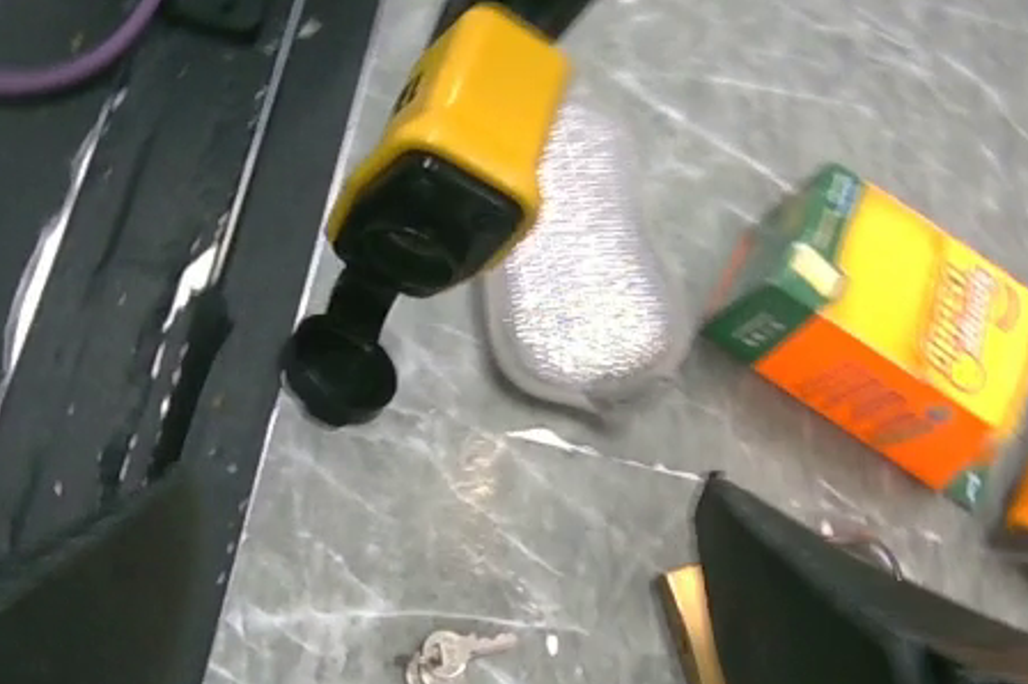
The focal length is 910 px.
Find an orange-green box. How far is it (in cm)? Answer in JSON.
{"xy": [852, 304], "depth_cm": 36.9}
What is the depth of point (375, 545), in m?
0.37
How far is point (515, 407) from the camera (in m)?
0.40
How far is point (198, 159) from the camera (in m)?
0.40
